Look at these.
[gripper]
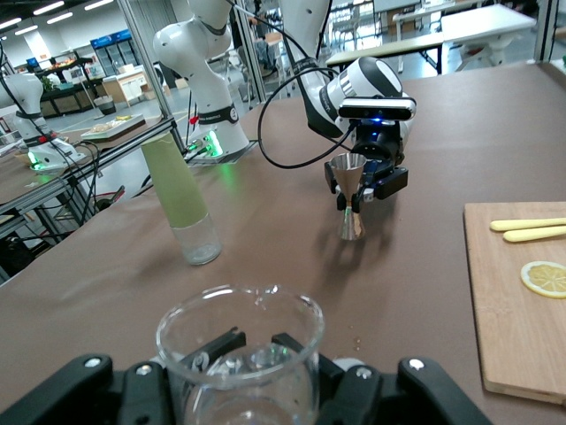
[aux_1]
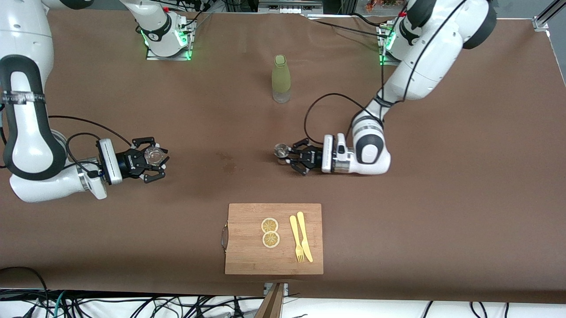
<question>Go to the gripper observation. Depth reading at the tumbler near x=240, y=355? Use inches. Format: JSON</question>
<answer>{"value_in": 5.3}</answer>
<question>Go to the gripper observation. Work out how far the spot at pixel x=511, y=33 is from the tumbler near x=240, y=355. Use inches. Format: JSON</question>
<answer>{"value_in": 105.3}</answer>
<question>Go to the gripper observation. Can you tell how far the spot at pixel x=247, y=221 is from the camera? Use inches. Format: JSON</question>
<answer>{"value_in": 28.5}</answer>
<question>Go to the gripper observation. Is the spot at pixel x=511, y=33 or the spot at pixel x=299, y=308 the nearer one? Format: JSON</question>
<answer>{"value": "spot at pixel x=299, y=308"}</answer>
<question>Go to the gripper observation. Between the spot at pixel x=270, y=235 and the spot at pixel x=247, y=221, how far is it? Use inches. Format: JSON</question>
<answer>{"value_in": 3.5}</answer>
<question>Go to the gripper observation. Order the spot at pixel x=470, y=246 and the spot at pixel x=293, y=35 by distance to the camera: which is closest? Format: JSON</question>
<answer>{"value": "spot at pixel x=470, y=246"}</answer>
